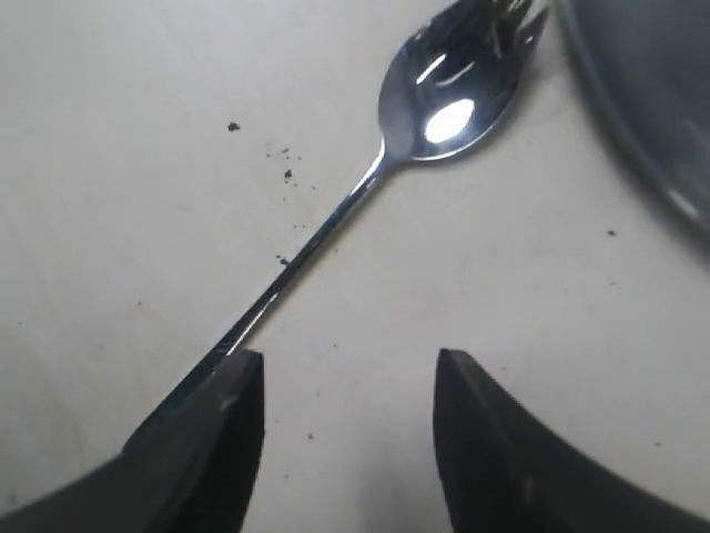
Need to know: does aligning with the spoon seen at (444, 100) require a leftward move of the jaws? No
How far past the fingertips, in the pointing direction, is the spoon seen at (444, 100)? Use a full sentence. The forward offset of the spoon seen at (444, 100) from the gripper's fingertips along the approach axis is 8.1 centimeters.
